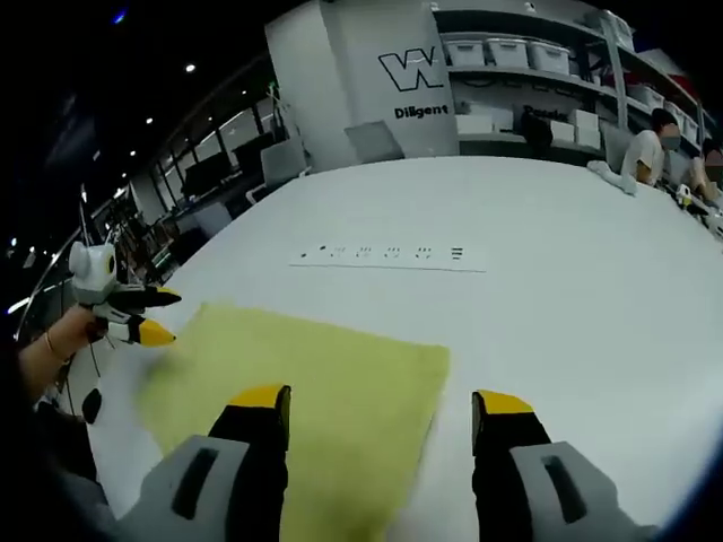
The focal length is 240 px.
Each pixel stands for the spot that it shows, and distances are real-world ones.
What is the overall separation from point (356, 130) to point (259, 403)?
74.86 inches

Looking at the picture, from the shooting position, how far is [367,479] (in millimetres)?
120

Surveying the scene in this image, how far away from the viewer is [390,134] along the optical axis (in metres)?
1.708

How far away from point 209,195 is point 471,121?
2492 mm

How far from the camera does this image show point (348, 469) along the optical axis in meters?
0.128

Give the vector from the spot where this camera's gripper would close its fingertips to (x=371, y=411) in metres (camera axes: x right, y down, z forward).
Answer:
(-0.014, 0.041, 0.033)

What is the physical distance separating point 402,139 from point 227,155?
112.08 inches

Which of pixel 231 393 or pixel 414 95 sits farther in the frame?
pixel 414 95

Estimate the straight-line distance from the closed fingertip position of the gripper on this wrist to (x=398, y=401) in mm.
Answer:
49

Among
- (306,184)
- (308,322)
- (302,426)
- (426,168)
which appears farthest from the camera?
(306,184)

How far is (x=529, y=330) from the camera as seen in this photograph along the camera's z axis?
0.603 feet

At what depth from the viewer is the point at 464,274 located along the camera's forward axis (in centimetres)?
25.9

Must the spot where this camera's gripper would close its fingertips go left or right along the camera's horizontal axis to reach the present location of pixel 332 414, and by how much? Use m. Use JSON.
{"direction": "left", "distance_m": 0.044}

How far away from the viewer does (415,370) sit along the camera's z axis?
0.181 metres

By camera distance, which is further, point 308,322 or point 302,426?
point 308,322

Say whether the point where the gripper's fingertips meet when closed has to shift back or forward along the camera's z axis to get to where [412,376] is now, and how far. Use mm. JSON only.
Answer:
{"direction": "forward", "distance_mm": 50}

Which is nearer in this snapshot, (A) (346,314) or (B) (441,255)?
(A) (346,314)

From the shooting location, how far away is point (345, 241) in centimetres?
38.1

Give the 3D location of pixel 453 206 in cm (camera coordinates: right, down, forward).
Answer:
(14.3, -14.1, 40.2)

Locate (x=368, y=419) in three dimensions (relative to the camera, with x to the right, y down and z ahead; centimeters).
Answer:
(-0.5, 10.0, 15.6)

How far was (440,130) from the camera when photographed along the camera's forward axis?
1927 millimetres

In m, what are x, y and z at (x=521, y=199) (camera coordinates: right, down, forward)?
(0.286, -0.165, 0.383)

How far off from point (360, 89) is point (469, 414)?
2608 millimetres

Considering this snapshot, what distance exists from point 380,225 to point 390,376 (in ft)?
0.910

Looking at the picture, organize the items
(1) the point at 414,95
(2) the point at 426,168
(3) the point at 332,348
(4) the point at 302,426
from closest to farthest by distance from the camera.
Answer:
(4) the point at 302,426, (3) the point at 332,348, (2) the point at 426,168, (1) the point at 414,95

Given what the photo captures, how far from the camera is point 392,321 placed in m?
0.233

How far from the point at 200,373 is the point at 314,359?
15.7 cm
